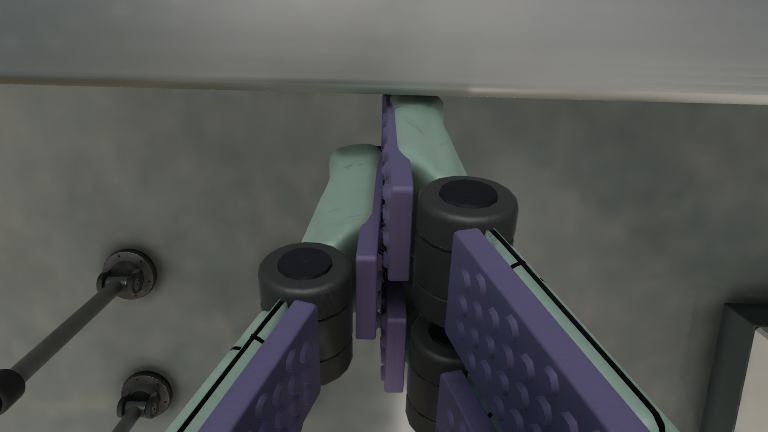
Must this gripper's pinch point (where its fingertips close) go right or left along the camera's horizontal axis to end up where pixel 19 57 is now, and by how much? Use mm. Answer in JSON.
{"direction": "left", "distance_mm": 72}

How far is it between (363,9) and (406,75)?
1.5cm

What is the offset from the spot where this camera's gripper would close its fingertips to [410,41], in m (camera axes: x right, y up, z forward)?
(0.005, 0.033, -0.014)

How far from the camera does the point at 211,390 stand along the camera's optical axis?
0.236 feet

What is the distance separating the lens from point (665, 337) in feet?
3.768

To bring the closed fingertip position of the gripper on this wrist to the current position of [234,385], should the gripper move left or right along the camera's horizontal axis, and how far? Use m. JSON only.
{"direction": "left", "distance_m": 0.018}

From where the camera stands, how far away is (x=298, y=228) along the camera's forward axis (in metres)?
1.095

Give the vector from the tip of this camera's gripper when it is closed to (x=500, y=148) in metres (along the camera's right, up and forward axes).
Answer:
(0.206, 0.118, 0.924)

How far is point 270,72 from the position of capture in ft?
0.389

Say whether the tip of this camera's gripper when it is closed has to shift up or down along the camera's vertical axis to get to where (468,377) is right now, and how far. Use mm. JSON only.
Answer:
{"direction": "down", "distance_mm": 27}

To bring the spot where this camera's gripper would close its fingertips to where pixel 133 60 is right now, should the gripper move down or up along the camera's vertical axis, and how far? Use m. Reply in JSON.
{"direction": "up", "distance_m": 0.030}

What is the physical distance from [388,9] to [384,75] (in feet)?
0.041

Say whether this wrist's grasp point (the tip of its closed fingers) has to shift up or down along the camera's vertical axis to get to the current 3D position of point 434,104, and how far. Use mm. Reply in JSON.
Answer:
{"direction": "up", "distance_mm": 22}

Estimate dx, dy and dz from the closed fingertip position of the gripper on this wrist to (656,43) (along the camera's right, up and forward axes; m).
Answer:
(0.053, 0.033, -0.014)

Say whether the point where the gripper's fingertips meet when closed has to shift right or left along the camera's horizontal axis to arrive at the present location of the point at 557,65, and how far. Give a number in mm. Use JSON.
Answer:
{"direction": "right", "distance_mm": 34}

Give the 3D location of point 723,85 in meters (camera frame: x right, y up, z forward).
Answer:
(0.068, 0.026, 0.119)

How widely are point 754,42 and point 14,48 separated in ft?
0.477

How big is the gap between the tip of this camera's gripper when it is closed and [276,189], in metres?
0.967

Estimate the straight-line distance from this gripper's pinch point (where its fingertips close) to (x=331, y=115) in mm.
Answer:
931

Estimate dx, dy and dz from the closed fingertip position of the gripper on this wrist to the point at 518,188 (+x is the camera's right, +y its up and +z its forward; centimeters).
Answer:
(24.2, 4.8, 94.3)
